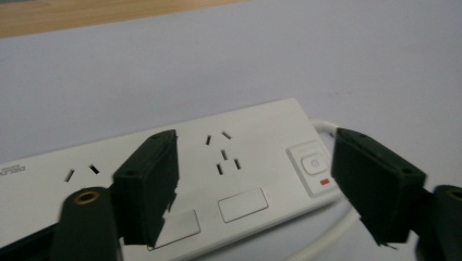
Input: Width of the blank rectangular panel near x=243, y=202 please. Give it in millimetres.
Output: 14 mm
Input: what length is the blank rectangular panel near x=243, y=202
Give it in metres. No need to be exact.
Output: 0.03 m
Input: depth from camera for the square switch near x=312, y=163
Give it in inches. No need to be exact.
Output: 7 in
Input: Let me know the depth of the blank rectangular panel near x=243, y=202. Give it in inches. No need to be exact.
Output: 6 in
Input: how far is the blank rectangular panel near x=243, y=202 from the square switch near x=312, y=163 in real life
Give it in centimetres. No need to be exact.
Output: 6 cm
